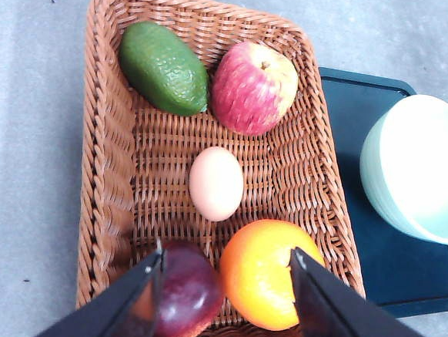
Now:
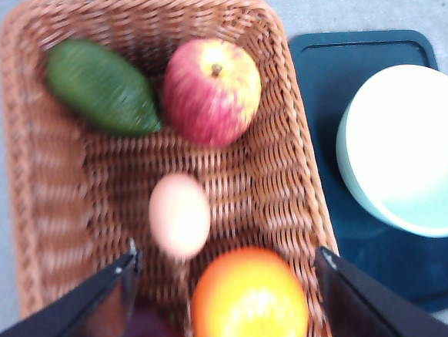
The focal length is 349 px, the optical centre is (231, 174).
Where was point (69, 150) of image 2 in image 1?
[125, 115]
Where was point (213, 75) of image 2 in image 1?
[263, 68]
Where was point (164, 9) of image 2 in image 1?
[221, 17]
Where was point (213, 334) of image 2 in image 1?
[246, 281]
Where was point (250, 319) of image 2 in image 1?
[281, 270]
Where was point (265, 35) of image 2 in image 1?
[299, 54]
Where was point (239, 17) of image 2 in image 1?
[278, 36]
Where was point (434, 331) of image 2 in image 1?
on the gripper
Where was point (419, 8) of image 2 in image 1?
[407, 66]
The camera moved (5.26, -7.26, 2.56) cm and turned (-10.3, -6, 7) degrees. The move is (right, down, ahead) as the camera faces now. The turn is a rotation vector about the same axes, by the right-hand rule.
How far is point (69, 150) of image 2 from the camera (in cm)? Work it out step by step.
In image 1: (125, 115)
Lens distortion: small
Corrected for the turn = (125, 115) rotated by (10.3, 6, -7) degrees = (150, 62)
Shift in y = 62 - 150 = -88 px
Pixels from centre = 62 - 174 = -112 px
Depth = (focal length * move down - pixels from centre * move ahead) / shift = (349 * (-7.26) - (-112) * 2.56) / (-88) = (-2533.74 - (-286.72)) / (-88) = -2247.02 / (-88) = 25.5 cm
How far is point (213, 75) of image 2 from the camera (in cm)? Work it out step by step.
In image 1: (263, 68)
Lens distortion: small
Corrected for the turn = (263, 68) rotated by (10.3, 6, -7) degrees = (286, -13)
Shift in y = -13 - 75 = -88 px
Pixels from centre = -13 - 174 = -187 px
Depth = (focal length * move down - pixels from centre * move ahead) / shift = (349 * (-7.26) - (-187) * 2.56) / (-88) = (-2533.74 - (-478.72)) / (-88) = -2055.02 / (-88) = 23.4 cm
